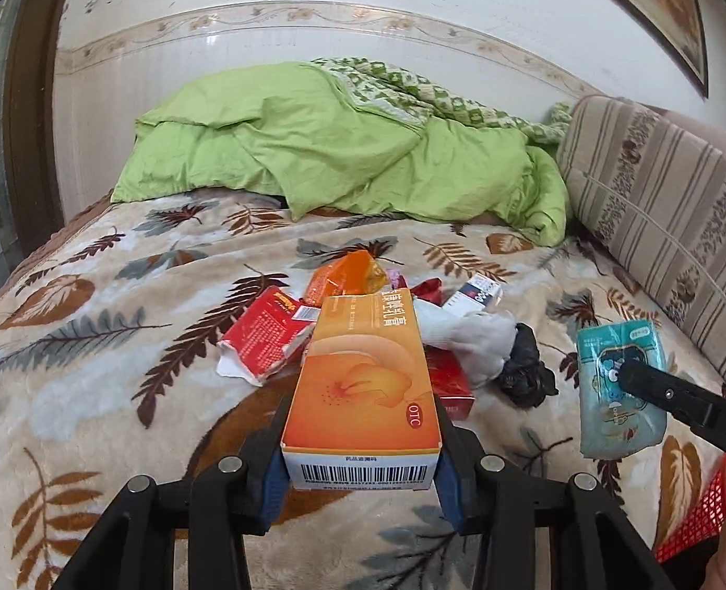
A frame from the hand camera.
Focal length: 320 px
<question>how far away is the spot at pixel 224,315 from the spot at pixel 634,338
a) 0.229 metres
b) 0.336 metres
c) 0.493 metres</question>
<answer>b) 0.336 metres</answer>
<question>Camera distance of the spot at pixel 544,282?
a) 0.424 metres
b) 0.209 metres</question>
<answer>a) 0.424 metres</answer>
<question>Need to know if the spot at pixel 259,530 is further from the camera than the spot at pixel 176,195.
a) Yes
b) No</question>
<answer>b) No</answer>
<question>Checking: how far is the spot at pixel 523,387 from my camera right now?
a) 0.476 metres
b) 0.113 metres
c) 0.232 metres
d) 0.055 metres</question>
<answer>c) 0.232 metres</answer>
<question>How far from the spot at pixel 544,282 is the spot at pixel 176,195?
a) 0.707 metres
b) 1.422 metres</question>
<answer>a) 0.707 metres</answer>
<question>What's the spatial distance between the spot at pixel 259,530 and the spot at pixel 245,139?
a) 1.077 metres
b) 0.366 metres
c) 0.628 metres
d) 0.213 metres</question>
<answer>c) 0.628 metres</answer>
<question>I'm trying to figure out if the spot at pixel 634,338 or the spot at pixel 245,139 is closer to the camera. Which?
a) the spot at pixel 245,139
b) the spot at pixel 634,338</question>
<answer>b) the spot at pixel 634,338</answer>
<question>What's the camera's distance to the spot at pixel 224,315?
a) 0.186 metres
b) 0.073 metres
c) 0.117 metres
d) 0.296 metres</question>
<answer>d) 0.296 metres</answer>
